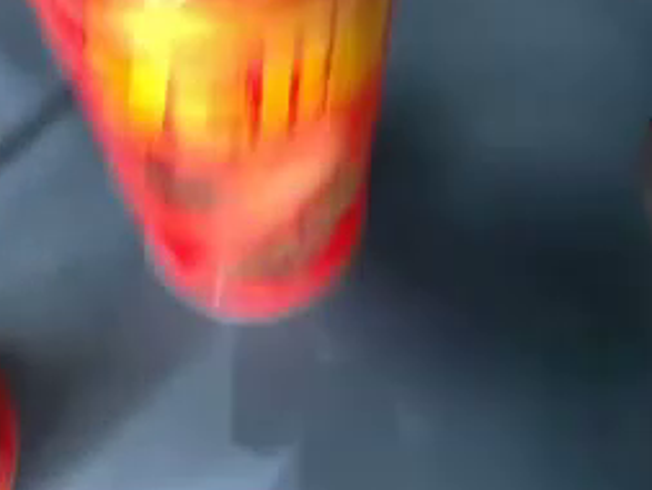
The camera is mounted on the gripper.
- How far is pixel [591, 212] from pixel [127, 305], in cm?
= 14.1
- I want to know how far pixel [642, 401] is from the camera. [cm]
= 24.4
- Pixel [573, 426] is how far from the camera, in cm?
= 24.1
- Say the depth of pixel [493, 323]. [cm]
= 25.0
- Distance between pixel [493, 323] and pixel [88, 359] please
[cm]
= 11.6
